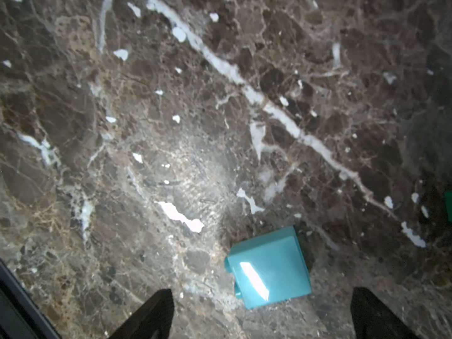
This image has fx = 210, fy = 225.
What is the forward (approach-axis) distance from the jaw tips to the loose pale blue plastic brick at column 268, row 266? about 0.7 in
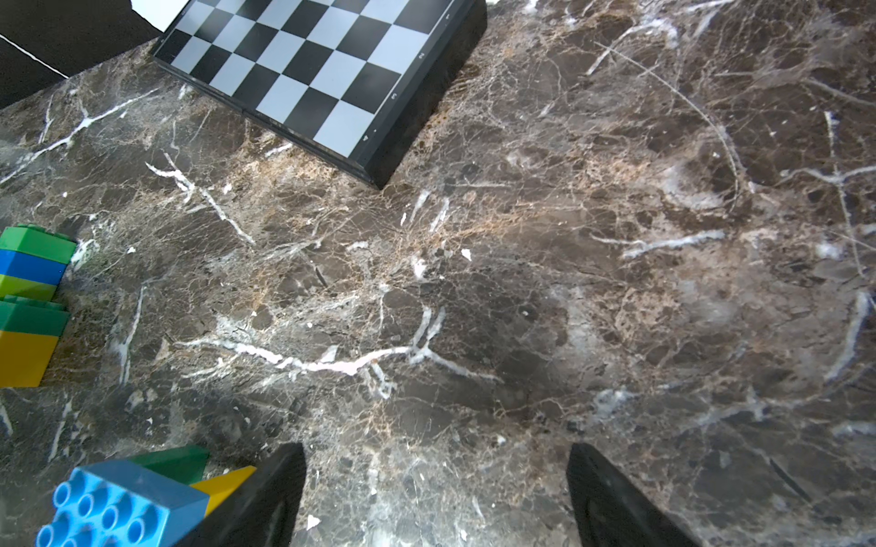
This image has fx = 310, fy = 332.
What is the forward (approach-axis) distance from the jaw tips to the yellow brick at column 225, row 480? about 1.7 in
